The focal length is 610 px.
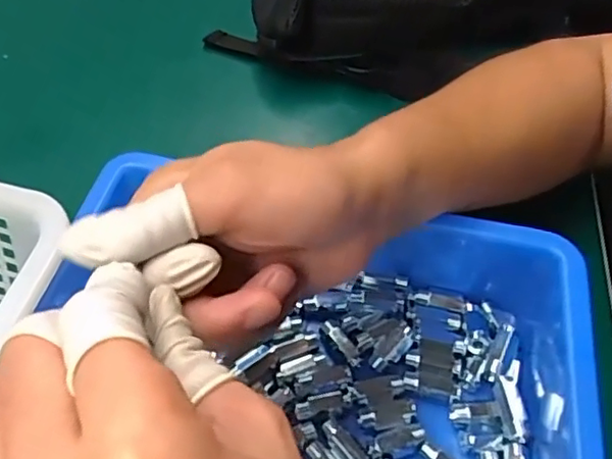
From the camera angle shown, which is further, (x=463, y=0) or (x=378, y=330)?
(x=463, y=0)

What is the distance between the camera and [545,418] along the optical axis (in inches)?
11.77

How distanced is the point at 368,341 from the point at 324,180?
0.137 meters

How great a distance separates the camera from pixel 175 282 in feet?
0.662

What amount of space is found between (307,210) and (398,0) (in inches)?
11.42

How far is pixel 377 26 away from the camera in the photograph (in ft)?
1.489

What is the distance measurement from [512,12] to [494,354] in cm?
26.2

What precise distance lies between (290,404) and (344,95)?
0.241m

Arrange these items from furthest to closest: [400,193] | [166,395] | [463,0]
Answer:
1. [463,0]
2. [400,193]
3. [166,395]

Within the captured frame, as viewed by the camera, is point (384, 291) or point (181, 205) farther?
point (384, 291)

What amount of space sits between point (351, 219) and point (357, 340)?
115 mm

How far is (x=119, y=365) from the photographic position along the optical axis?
135 millimetres

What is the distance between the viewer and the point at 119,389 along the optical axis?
5.21 inches

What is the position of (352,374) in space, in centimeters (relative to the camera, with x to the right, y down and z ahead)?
(2.2, 7.1, 32.0)

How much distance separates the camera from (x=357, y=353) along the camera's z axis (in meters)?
0.322

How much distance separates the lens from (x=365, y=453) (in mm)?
298

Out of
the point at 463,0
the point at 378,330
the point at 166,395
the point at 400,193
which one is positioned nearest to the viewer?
the point at 166,395

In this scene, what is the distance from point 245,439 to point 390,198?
11.7 cm

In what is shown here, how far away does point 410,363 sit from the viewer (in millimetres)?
324

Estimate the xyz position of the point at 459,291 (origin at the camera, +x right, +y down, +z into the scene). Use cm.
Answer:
(8.3, 3.2, 34.9)

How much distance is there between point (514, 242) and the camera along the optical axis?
30.9cm

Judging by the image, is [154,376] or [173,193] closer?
[154,376]

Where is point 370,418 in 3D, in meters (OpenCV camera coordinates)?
(0.030, 0.088, 0.307)
